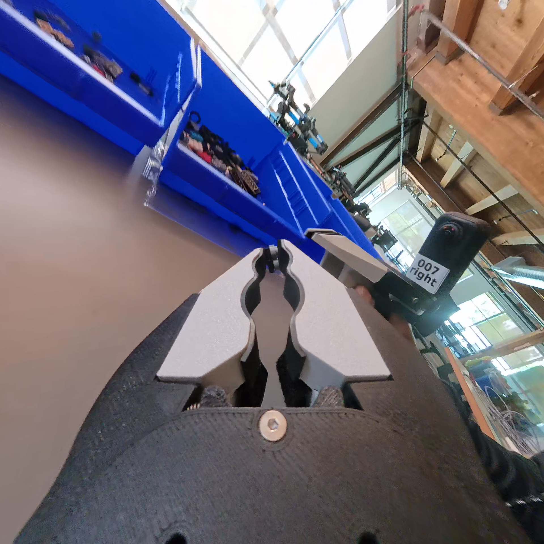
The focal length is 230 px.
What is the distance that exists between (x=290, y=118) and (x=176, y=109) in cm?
229.6

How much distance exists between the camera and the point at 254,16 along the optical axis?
2.38 m

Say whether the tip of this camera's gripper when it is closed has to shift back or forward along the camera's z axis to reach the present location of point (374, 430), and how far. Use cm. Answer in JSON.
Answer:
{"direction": "back", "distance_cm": 10.3}

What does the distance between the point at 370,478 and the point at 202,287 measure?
18.3cm

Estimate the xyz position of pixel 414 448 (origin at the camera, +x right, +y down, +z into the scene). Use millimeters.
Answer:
(29, 36, 47)

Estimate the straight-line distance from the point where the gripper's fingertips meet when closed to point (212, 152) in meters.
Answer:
0.32

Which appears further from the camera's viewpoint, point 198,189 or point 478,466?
point 198,189

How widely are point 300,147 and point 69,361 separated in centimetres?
248.2

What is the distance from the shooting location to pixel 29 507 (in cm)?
8.1

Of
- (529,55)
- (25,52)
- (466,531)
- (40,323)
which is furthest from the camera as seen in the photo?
(529,55)

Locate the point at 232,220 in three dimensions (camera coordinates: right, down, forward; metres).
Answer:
(-0.052, -0.068, 0.301)

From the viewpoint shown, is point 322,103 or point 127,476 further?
point 322,103

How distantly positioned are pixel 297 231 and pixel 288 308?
111mm

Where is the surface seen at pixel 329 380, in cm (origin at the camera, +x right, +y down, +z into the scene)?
(1.6, 3.1, 6.5)

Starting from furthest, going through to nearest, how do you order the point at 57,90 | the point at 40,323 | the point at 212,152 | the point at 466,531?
1. the point at 212,152
2. the point at 57,90
3. the point at 40,323
4. the point at 466,531

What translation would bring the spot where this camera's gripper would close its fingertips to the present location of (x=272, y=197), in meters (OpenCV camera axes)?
(0.002, -0.124, 0.274)

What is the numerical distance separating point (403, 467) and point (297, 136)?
2465mm

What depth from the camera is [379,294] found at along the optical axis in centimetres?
20.0

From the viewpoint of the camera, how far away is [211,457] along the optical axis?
4.6cm

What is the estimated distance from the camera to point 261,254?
0.398 feet

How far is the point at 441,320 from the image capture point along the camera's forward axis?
0.46 metres

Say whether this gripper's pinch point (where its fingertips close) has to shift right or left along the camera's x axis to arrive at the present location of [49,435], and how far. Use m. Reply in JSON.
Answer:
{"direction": "left", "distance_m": 0.091}

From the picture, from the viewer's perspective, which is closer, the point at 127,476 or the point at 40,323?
the point at 127,476

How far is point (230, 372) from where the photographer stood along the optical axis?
68 millimetres

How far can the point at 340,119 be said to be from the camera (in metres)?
4.49

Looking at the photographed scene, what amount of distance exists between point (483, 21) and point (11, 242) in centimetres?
536.8

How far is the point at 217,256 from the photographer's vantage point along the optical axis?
24.7cm
